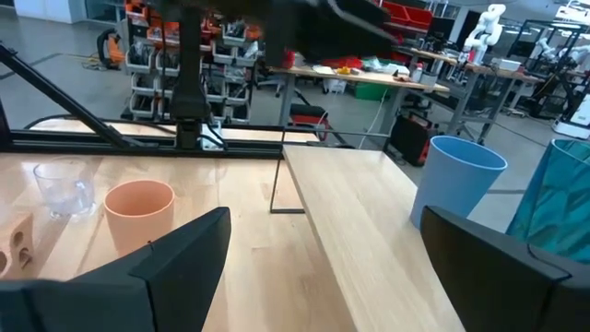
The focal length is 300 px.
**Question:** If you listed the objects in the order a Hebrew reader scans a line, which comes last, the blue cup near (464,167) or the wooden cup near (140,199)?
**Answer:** the wooden cup

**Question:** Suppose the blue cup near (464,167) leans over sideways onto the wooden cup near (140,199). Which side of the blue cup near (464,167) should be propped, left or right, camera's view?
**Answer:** left

